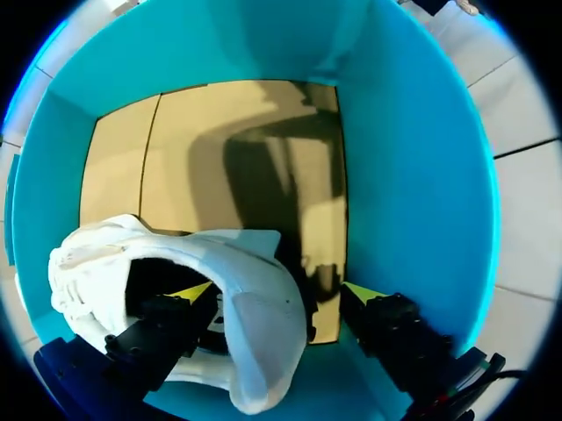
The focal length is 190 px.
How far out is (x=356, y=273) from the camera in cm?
14.2

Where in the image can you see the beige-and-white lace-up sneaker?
[263,338]

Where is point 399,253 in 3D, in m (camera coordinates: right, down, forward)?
(0.068, 0.022, 0.088)

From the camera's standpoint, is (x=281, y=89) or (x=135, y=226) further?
(x=281, y=89)

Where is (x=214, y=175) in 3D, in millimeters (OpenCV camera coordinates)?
(-60, -36, 162)

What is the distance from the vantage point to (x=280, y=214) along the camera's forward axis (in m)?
0.16

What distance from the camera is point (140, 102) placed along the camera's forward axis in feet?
0.53

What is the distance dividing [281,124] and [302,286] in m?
0.15

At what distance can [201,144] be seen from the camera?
16.3cm

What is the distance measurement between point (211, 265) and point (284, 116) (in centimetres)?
15.7

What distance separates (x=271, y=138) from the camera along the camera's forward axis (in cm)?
16.6

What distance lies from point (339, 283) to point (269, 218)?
0.09 metres

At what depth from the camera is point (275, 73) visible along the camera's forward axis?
0.16 metres

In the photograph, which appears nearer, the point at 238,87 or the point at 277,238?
the point at 277,238

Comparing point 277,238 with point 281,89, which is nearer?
point 277,238

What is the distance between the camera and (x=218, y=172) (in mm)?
162

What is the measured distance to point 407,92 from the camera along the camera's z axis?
0.07 m

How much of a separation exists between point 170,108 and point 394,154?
22.6 cm
